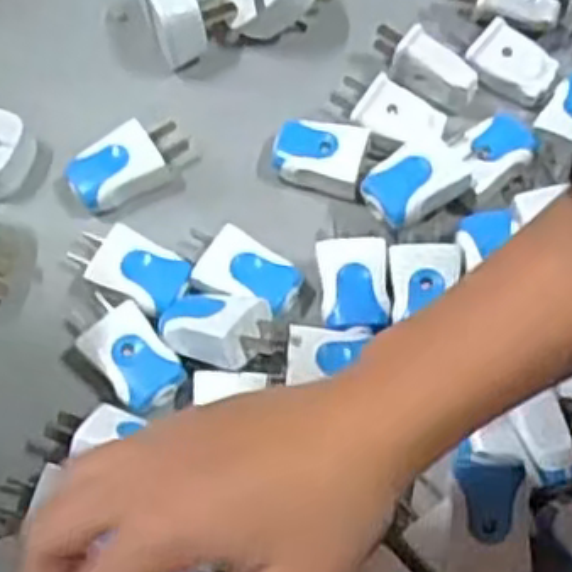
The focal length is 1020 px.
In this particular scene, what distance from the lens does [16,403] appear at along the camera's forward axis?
44.5cm

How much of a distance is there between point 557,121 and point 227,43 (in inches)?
6.72

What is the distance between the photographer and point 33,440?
0.44 metres

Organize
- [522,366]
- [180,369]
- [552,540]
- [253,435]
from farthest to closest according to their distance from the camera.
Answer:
1. [180,369]
2. [552,540]
3. [253,435]
4. [522,366]

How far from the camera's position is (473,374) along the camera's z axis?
27.9 centimetres

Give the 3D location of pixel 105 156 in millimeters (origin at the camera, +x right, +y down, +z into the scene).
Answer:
(-83, -60, 472)

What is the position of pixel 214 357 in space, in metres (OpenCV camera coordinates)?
(-0.030, 0.030, 0.429)

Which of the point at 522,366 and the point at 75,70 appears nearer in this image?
the point at 522,366

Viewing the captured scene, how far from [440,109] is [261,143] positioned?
0.09 meters

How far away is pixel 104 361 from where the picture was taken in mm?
437

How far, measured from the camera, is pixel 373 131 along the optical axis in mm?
485

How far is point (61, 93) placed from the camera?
0.51m

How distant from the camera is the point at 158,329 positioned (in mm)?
446

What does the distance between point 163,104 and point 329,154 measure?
0.09m

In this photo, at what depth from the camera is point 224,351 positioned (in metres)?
0.42

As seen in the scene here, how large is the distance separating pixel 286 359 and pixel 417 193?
0.09m

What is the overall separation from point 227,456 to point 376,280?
16.3cm

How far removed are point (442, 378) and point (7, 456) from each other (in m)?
0.23

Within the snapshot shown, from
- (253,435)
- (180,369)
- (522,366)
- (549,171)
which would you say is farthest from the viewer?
(549,171)

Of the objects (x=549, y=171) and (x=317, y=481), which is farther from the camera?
(x=549, y=171)

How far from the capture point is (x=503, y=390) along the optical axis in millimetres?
276

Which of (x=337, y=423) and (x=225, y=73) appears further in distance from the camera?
(x=225, y=73)

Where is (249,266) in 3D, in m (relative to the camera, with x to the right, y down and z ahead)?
(-0.016, -0.009, 0.448)
